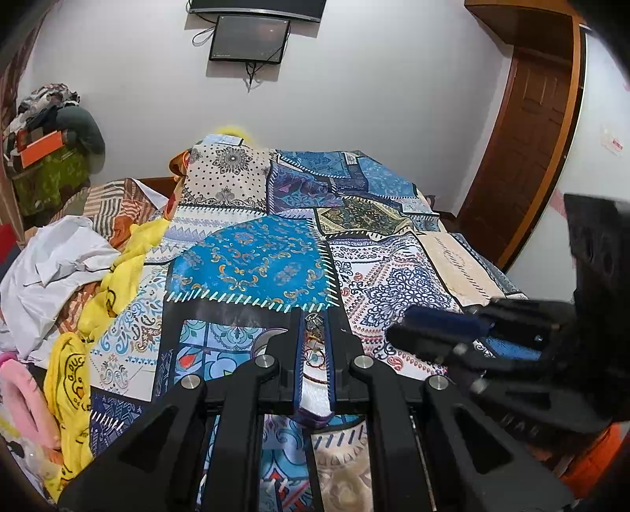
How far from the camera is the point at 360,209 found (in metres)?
0.56

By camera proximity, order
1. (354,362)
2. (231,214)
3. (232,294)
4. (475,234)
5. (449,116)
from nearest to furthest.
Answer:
(354,362)
(232,294)
(231,214)
(449,116)
(475,234)

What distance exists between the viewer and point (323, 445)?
0.16m

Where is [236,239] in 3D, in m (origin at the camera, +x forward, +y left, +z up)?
(0.346, 0.118, 0.021)

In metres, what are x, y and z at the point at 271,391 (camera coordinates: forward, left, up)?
(0.070, 0.015, -0.045)

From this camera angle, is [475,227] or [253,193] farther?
[475,227]

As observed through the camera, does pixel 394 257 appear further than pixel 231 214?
No

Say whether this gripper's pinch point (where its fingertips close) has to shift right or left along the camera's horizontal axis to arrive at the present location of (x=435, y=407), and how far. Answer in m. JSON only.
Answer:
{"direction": "right", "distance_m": 0.035}

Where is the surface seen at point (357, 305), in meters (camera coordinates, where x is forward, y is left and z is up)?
(0.311, -0.055, -0.068)

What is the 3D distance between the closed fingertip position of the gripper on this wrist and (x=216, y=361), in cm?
14.7

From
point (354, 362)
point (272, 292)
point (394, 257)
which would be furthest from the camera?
point (394, 257)

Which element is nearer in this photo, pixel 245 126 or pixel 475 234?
pixel 245 126

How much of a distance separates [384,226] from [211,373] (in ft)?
1.48

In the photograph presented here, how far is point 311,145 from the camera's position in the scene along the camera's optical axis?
144.7 cm

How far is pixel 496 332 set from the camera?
11.9 centimetres

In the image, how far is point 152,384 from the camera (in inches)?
7.32

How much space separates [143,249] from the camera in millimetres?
369

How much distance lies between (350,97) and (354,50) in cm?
32.7

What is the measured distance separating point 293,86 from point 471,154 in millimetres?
1686

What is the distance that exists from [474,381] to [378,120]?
1.69 meters

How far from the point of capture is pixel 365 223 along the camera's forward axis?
52.0 centimetres

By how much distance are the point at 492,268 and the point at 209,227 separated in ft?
2.08

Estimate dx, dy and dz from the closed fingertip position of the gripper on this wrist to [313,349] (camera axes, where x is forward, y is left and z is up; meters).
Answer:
(0.094, 0.003, -0.059)

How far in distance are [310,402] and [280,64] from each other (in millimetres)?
1493

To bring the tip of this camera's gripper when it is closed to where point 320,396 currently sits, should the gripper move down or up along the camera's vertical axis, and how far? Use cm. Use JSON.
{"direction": "down", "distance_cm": 8.6}

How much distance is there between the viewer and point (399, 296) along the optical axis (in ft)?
0.94

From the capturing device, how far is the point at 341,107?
51.90 inches
